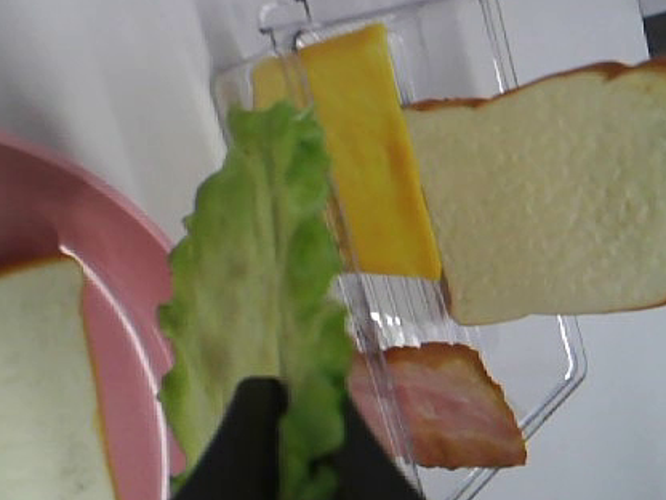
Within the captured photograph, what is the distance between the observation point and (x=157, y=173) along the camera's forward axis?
0.271m

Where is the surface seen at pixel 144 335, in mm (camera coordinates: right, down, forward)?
(-58, 27, 242)

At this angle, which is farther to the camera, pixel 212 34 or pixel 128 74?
pixel 212 34

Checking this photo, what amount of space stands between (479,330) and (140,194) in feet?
0.624

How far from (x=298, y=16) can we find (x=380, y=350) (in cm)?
11.5

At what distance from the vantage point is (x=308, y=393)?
0.101m

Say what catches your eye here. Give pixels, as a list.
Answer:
- lettuce (255, 294)

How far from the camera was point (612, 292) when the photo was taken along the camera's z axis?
328mm

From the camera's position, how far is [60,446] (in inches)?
8.31

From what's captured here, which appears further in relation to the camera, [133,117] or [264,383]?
[133,117]

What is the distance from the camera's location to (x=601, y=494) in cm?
49.0

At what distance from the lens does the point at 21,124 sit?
236 mm

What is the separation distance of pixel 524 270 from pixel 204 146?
15.0cm

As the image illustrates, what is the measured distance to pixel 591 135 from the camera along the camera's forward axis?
315 millimetres

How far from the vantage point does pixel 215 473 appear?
89mm

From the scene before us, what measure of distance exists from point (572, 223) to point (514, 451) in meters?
0.121

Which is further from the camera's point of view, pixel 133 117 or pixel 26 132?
pixel 133 117

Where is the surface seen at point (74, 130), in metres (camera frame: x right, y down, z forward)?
(-0.083, -0.038, 0.249)
